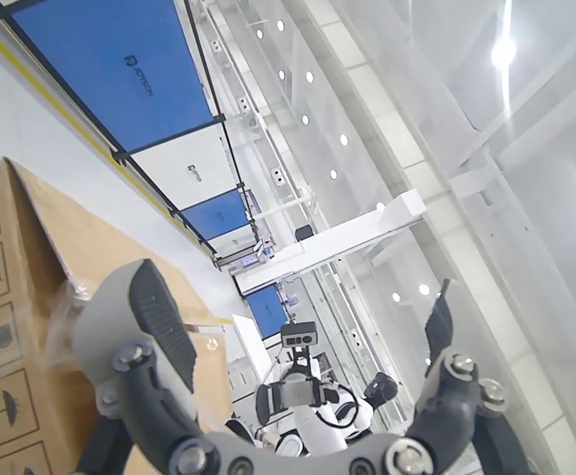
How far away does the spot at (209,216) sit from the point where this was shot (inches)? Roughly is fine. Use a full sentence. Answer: The spot at (209,216) is at a depth of 173 inches.
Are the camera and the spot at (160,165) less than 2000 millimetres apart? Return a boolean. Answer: False
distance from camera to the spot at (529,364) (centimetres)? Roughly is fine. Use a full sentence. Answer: Relative to the camera, the spot at (529,364) sits at a depth of 374 centimetres.
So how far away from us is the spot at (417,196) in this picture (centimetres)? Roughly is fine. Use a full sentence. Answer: Along the camera's viewing axis, the spot at (417,196) is 446 centimetres out.
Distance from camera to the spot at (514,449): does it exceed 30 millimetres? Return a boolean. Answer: True
